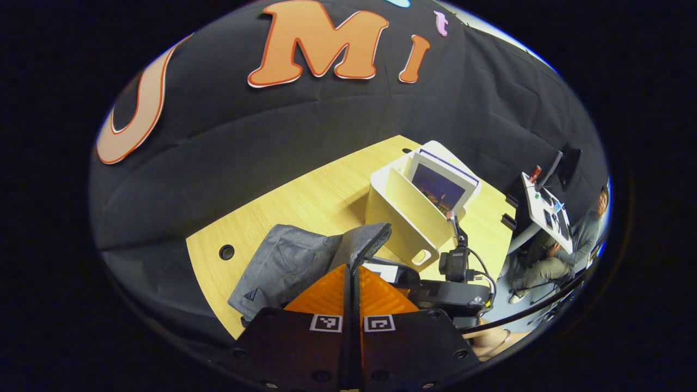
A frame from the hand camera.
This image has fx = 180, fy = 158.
The scene depth at the spot at pixel 260,86 is 26.7cm.
Checking the spot at pixel 244,252 against the spot at pixel 384,293, the one with less depth is the spot at pixel 384,293.
From the spot at pixel 260,86 to the spot at pixel 236,140 it is 16.4cm.
In camera coordinates, the spot at pixel 227,223 has a depth of 49.0cm.
Of the spot at pixel 362,247 and the spot at pixel 236,140, the more distant from the viewpoint is the spot at pixel 236,140.
Measured in 3D, the distance from the spot at pixel 244,252 to the spot at pixel 384,293 is 48.1cm.
